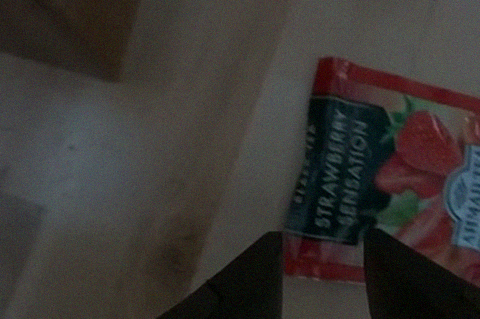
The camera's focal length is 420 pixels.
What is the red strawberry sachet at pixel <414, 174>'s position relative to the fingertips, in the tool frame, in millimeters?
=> right by 29; up by 12; forward by 26
